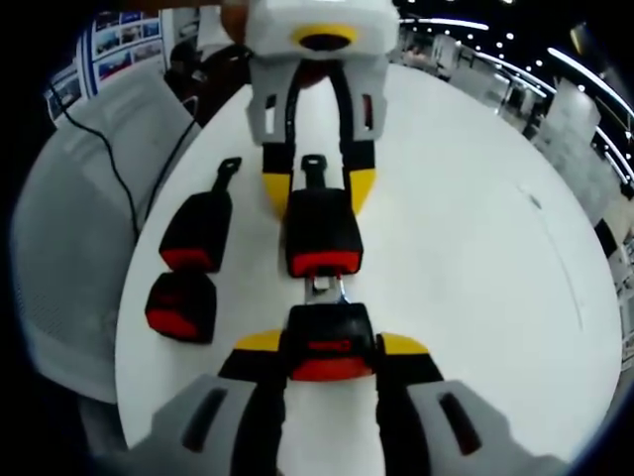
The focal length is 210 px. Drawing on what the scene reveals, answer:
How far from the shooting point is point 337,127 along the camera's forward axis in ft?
0.96

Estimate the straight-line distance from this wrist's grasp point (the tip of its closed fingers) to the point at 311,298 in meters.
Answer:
0.03

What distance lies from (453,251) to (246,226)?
194mm

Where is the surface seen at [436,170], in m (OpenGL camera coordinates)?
(0.155, 0.099, -0.246)

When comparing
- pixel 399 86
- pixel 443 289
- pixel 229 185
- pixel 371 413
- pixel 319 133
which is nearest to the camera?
pixel 371 413

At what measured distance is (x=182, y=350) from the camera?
0.11 metres

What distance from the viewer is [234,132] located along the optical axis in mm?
283

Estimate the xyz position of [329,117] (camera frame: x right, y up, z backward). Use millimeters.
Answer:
(10, 216, -317)

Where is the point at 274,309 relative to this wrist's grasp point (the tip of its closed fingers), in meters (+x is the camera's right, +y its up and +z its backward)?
(-0.038, 0.015, -0.013)

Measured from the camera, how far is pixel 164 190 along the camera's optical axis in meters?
0.20

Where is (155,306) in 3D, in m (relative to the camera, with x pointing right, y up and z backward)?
(-0.112, -0.043, -0.100)

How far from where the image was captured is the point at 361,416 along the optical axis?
9.8cm

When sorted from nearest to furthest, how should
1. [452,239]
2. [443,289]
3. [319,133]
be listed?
[443,289] < [452,239] < [319,133]

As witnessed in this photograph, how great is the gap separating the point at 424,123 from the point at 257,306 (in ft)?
1.44

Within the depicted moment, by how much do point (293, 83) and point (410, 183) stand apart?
170mm

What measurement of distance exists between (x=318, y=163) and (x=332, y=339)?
0.18 m

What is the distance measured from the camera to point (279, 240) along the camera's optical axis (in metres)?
0.17

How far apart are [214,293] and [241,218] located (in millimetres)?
76

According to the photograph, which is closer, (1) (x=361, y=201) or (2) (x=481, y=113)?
(1) (x=361, y=201)

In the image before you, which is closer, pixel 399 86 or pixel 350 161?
pixel 350 161

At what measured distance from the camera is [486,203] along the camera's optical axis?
218 millimetres

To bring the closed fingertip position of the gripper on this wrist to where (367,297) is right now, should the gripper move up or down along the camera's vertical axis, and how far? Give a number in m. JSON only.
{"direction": "up", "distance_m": 0.022}

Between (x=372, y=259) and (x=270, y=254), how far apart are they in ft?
0.27

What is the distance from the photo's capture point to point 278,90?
0.11 meters

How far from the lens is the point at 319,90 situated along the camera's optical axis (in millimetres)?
424

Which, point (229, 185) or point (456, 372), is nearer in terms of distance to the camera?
point (456, 372)

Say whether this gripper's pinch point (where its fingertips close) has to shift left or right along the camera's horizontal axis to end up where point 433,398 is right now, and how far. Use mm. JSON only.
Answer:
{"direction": "right", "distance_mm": 33}
